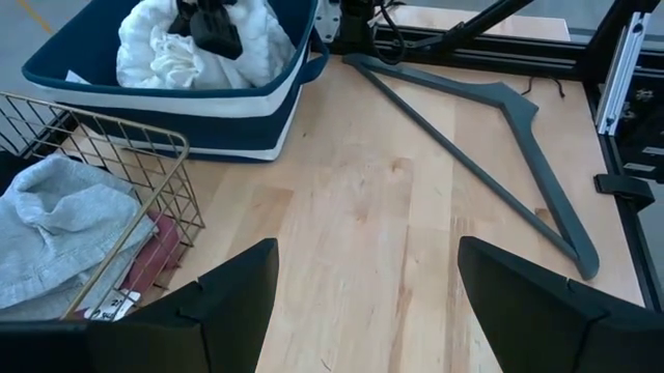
Tell me: right or left, which direction moves the gripper away from the light grey cloth at <70, 206>?
right
Judging by the image, which way, down or up, should the white cloth at <162, 61> go to reach the light grey cloth at <70, 206>?
down
Say left or right: where is the gripper relative to the white cloth at <162, 61> in the picture?
right
